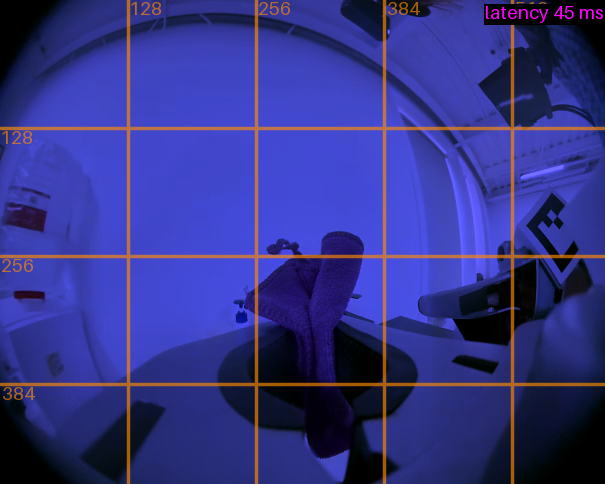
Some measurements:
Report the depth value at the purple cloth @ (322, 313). 8.8 cm.
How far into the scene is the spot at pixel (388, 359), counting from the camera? 4.8 cm.
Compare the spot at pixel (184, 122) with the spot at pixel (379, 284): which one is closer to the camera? The spot at pixel (184, 122).
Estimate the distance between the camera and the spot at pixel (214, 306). 37.5 cm.
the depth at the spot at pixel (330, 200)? 53.9 cm.
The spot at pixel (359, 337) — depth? 6.9 cm.
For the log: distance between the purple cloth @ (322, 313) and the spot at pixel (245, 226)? 39.4 cm.
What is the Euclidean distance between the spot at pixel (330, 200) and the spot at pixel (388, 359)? 53.5 cm.
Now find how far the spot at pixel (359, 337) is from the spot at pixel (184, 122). 70.4 cm.
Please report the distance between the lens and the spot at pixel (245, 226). 42.6 cm.
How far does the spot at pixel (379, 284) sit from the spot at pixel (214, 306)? 62.2 cm.
